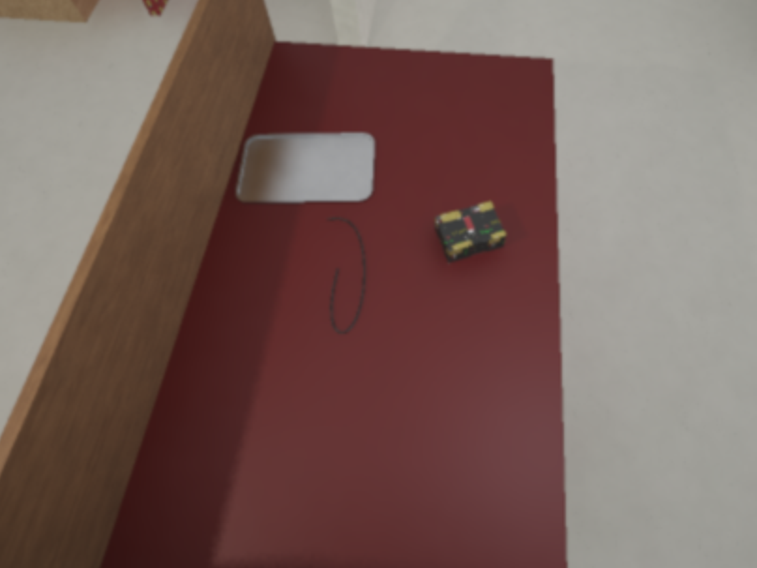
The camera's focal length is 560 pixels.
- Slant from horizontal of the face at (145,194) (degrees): 90 deg
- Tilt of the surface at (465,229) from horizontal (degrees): 0 deg
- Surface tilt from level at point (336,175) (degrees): 0 deg
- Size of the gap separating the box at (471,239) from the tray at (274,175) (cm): 16.2 cm
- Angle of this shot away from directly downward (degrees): 26 deg
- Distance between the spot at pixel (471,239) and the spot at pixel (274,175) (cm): 47.0 cm
